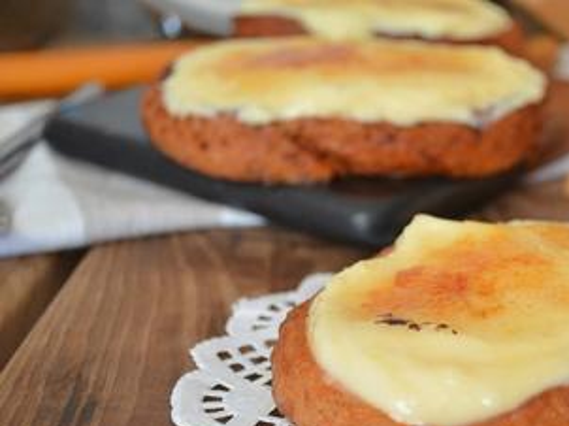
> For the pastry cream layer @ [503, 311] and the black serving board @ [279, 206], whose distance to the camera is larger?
The black serving board.
